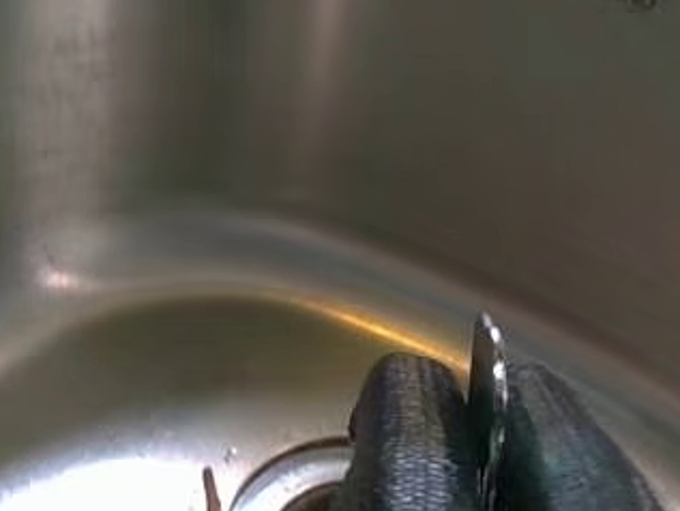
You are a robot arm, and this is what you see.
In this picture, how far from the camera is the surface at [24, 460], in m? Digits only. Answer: 0.339
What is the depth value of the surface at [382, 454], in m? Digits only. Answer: 0.076
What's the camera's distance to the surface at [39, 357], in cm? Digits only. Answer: 36.6
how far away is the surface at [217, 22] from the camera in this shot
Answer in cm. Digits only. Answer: 36.0
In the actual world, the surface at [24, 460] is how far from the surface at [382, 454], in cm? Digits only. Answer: 29.8
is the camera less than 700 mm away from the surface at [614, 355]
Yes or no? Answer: Yes
